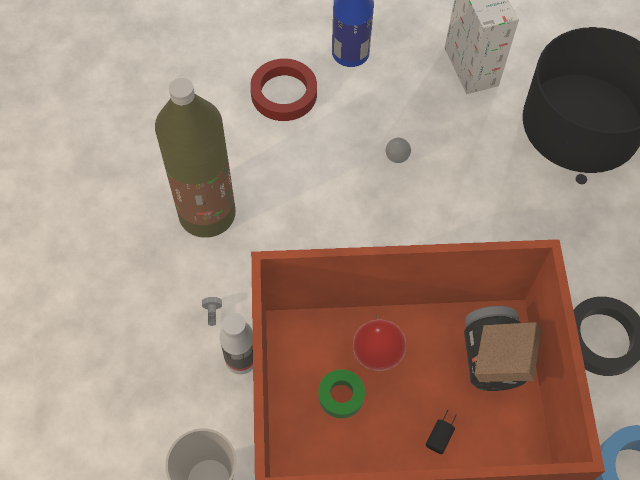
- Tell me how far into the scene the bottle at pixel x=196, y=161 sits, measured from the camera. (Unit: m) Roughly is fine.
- ~1.2 meters.
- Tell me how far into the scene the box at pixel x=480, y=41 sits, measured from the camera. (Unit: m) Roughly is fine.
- ~1.4 meters.
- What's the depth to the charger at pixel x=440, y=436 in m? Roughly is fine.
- ~1.2 meters.
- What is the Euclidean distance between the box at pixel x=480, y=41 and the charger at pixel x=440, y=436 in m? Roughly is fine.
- ~0.6 meters.
